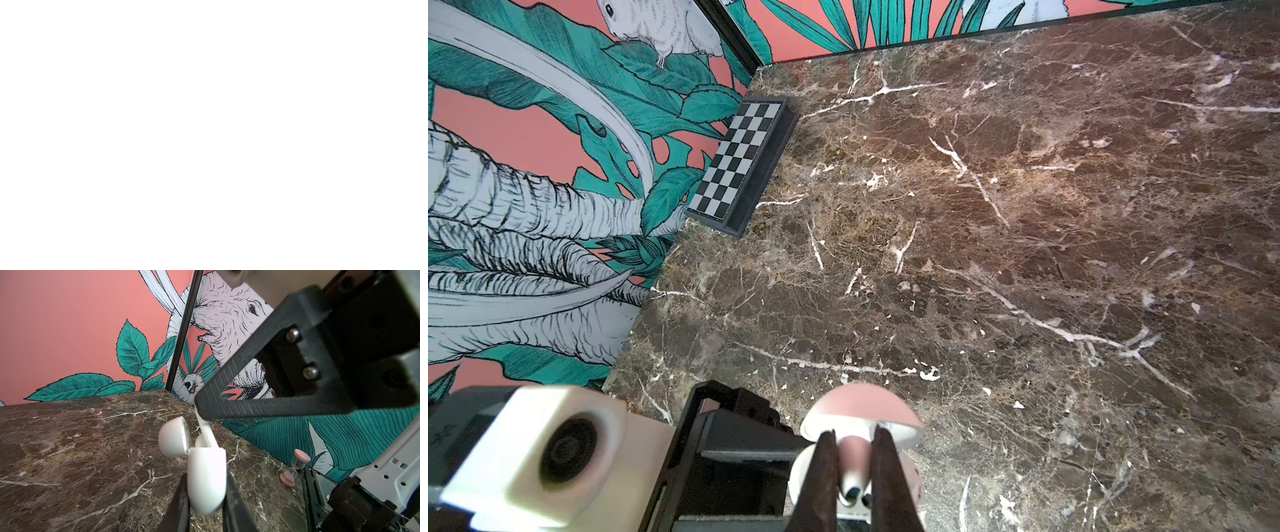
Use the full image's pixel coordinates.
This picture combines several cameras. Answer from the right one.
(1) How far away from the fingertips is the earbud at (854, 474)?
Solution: 0.8 cm
